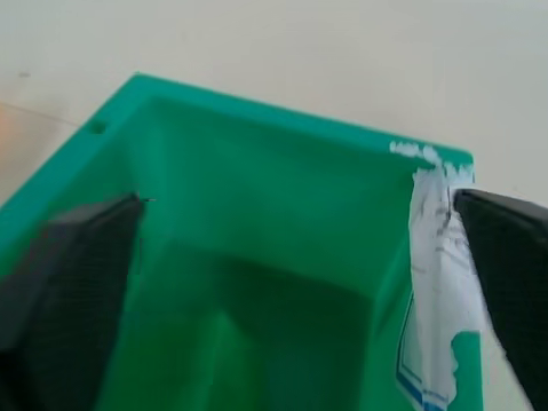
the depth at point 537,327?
7.1 centimeters
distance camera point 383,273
17.8 centimeters
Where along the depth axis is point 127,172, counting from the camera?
15.7 centimeters
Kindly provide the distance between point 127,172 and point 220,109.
3.9 centimeters
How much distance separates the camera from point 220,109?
15.2 centimeters
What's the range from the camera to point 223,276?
18.9 centimeters
